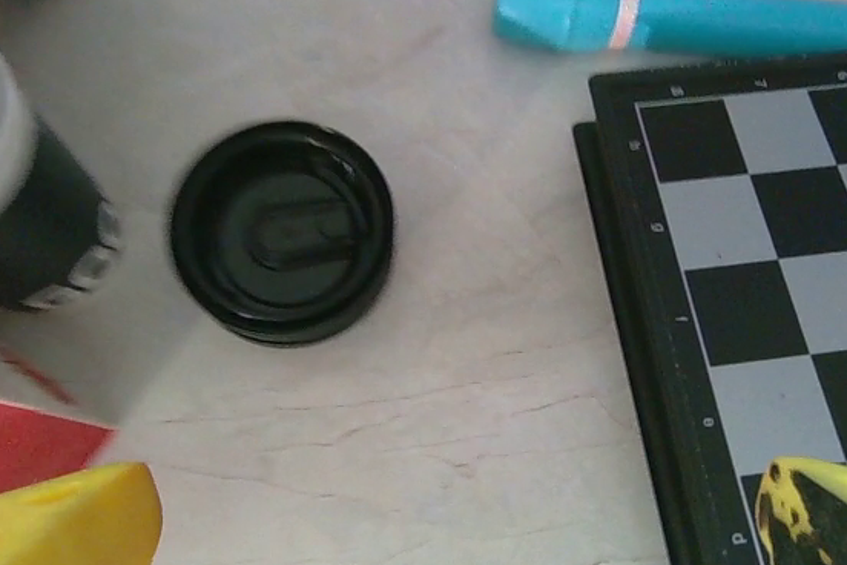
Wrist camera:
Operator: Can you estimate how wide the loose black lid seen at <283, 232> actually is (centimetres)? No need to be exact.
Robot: 9 cm.
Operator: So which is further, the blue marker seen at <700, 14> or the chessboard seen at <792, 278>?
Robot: The blue marker.
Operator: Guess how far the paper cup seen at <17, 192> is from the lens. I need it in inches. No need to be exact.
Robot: 8 in.
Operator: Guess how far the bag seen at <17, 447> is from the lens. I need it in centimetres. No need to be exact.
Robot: 21 cm.
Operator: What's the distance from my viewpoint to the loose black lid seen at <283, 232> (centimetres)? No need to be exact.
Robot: 26 cm.
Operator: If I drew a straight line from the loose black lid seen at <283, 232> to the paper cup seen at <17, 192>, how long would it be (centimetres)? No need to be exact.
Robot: 9 cm.
